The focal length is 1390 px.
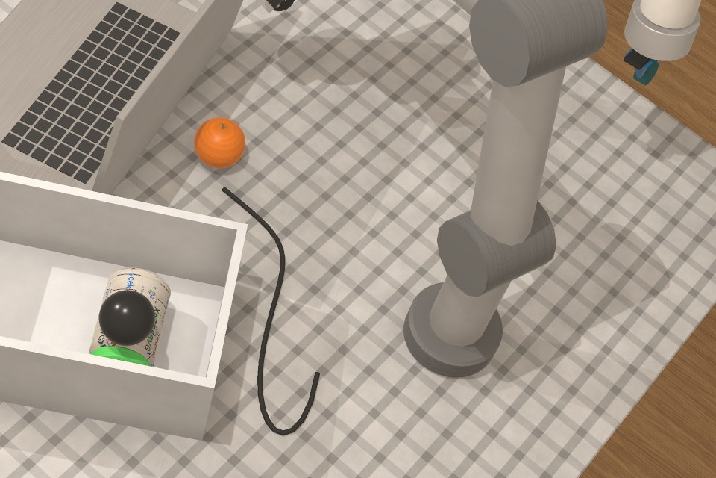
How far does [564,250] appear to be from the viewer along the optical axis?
1.69 meters

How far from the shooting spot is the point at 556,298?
1651 mm

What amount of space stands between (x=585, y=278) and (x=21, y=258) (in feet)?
2.18

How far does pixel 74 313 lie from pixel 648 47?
27.86 inches

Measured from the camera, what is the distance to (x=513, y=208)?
4.441ft

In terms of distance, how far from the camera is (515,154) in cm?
130.3

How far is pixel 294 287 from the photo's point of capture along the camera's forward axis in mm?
1588

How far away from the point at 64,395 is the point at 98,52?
48.5 cm

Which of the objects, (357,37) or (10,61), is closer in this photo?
(10,61)

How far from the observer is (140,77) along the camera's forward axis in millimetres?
1696

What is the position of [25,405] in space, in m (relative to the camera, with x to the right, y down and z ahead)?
(-0.345, 0.172, 1.442)

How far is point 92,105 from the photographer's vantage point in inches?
65.27

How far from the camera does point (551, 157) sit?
1.77m

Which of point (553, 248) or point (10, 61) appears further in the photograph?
point (10, 61)

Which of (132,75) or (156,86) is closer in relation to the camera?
(156,86)

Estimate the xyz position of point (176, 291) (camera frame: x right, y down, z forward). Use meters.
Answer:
(-0.203, 0.059, 1.551)

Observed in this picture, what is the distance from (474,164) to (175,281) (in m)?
0.42
